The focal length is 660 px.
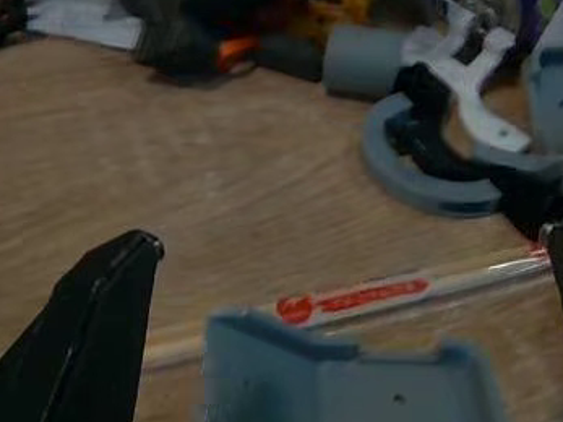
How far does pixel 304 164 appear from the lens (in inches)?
10.43

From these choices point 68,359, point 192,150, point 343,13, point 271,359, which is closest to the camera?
point 68,359

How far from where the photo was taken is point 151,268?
101mm

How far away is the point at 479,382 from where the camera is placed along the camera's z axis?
190mm

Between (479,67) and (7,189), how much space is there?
0.208 m

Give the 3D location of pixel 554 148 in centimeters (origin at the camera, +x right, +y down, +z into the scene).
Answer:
(10.9, -2.5, 26.1)

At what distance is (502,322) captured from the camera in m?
0.213

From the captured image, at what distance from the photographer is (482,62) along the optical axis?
0.973ft

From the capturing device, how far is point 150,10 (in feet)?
0.948

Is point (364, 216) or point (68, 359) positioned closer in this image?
point (68, 359)

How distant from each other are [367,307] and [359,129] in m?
0.096

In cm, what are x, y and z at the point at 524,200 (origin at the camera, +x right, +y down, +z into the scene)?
(8.9, -0.4, 24.1)

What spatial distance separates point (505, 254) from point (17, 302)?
16.3 cm

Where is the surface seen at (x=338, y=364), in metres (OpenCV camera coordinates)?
(0.017, 0.045, 0.199)

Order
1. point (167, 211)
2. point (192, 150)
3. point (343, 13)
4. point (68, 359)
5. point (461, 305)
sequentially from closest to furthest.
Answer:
point (68, 359)
point (461, 305)
point (167, 211)
point (192, 150)
point (343, 13)

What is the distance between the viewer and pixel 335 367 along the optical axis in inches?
7.80

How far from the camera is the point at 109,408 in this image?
0.276ft

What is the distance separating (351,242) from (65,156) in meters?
0.120

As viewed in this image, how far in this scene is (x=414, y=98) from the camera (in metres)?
0.288

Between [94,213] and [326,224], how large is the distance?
85mm

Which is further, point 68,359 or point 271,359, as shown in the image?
point 271,359

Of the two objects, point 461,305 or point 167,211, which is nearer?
point 461,305

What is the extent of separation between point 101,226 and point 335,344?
96mm
